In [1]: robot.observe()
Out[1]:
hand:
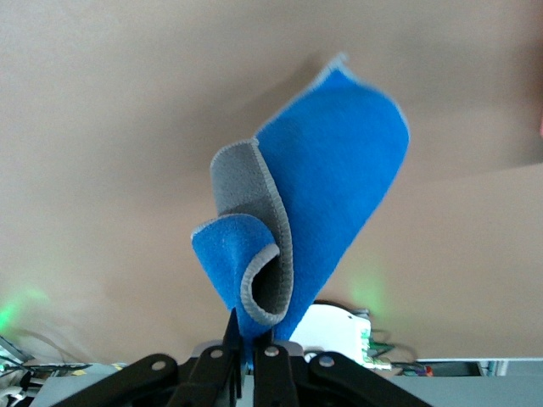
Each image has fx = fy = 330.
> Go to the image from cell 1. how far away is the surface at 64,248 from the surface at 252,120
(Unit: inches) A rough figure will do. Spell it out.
Nineteen inches.
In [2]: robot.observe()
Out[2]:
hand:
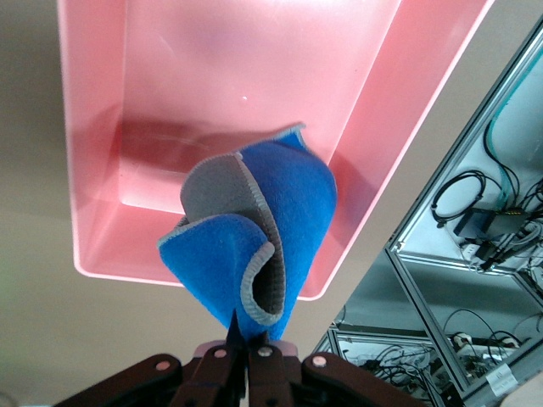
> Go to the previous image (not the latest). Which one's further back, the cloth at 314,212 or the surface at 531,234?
The surface at 531,234.
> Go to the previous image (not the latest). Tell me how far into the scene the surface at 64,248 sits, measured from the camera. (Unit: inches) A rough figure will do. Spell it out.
Twenty-five inches.
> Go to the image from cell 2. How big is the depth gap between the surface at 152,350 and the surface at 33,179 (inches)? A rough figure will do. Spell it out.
Eight inches.
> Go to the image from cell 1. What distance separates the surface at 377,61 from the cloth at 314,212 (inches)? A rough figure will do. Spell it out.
Nine inches.
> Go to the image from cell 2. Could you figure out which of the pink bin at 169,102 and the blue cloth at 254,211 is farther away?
The pink bin.
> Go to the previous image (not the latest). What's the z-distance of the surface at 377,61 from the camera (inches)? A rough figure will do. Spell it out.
Thirteen inches.
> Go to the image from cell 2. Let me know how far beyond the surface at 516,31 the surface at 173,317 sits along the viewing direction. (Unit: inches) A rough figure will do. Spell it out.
Eight inches.
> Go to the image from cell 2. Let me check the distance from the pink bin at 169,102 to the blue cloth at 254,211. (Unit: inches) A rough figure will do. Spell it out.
Eight inches.
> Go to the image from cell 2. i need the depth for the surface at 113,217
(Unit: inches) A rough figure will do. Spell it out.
Fourteen inches.
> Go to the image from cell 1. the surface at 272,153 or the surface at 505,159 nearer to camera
The surface at 272,153.
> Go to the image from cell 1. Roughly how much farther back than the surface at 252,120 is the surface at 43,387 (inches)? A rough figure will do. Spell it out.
Twenty-five inches.
